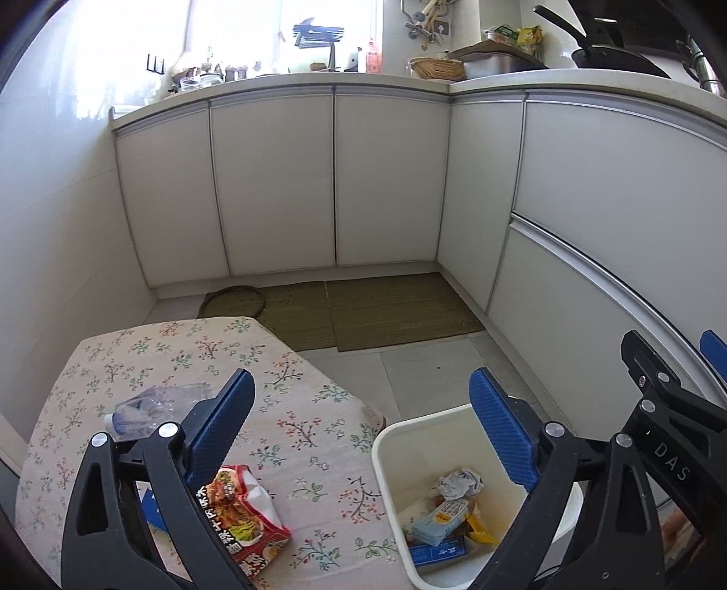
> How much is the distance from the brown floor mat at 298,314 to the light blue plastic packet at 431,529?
74.6 cm
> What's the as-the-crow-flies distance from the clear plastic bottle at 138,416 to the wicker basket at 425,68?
121.1 cm
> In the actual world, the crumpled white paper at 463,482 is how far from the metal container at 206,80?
161.6 cm
